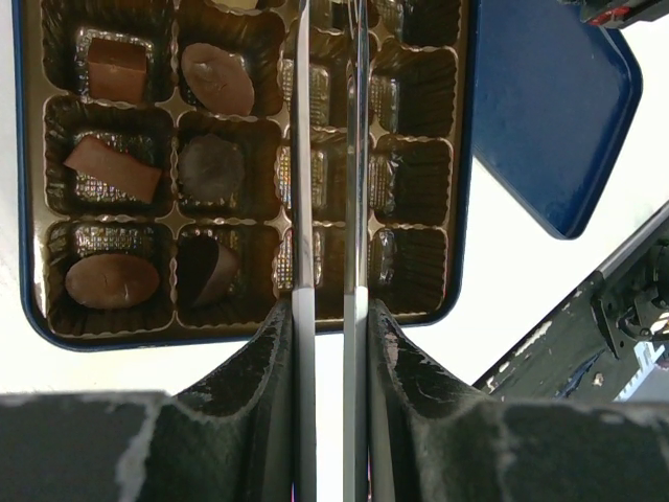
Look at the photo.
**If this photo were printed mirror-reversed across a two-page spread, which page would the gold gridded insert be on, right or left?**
Right

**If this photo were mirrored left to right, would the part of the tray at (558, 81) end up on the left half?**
Yes

